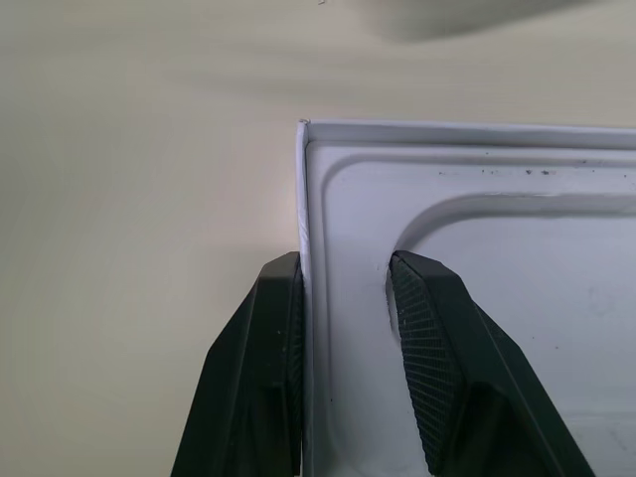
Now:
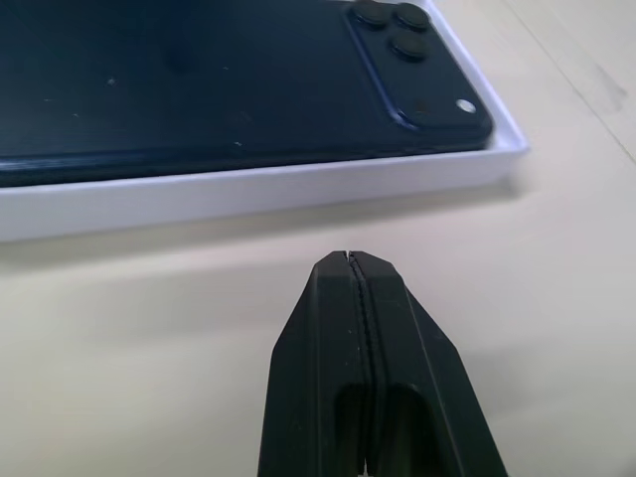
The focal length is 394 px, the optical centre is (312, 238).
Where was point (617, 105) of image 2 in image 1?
out of view
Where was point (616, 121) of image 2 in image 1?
out of view
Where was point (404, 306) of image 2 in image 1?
on the gripper
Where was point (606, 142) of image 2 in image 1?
out of view
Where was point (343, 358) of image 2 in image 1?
on the gripper
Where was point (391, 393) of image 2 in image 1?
on the gripper
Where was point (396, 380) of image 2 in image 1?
on the gripper
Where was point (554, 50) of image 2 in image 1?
out of view
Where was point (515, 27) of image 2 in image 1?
out of view
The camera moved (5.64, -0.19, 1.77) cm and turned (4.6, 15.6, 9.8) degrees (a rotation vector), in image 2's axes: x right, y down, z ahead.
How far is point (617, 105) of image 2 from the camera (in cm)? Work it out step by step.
Same point in image 1: out of view, so can't triangulate
Depth by eye ≈ 21.2 cm
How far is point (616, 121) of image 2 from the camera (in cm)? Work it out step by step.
Same point in image 1: out of view, so can't triangulate
Depth by eye ≈ 20.4 cm
